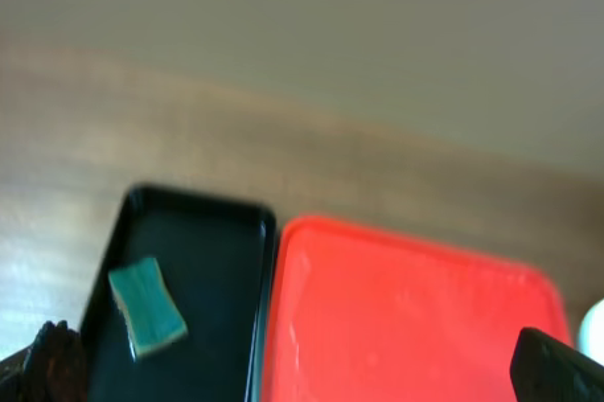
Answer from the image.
* **sideways move to the blue-green sponge:** 0.160 m to the left
* **the blue-green sponge camera depth:** 0.450 m
